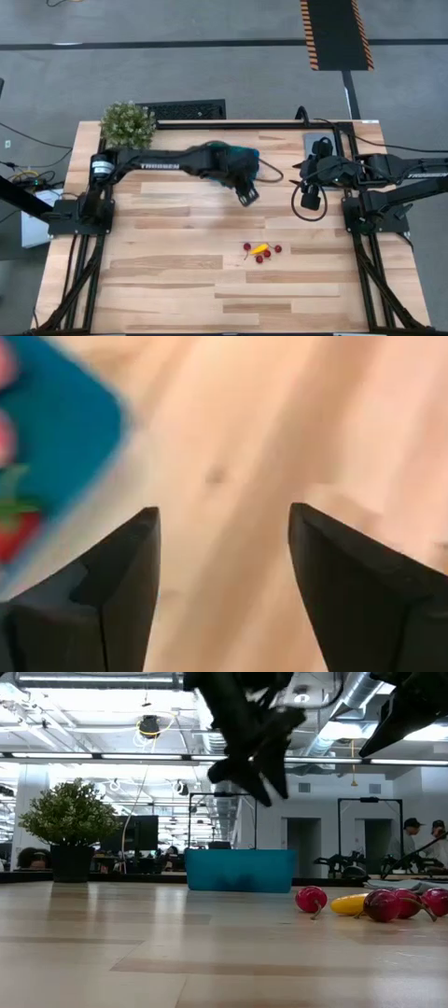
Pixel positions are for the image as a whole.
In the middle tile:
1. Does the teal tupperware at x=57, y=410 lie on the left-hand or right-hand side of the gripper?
left
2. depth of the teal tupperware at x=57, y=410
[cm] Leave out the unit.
24.0
